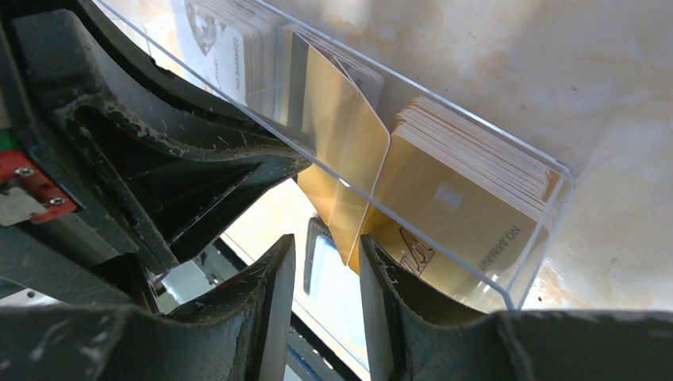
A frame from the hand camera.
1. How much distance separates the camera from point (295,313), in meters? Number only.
0.367
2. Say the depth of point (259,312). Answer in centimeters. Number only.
7.3
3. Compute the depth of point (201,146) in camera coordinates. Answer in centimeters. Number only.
10.2
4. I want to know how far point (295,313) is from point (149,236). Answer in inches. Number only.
11.3
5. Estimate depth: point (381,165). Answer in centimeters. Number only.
12.3
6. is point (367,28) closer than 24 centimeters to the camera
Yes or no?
yes
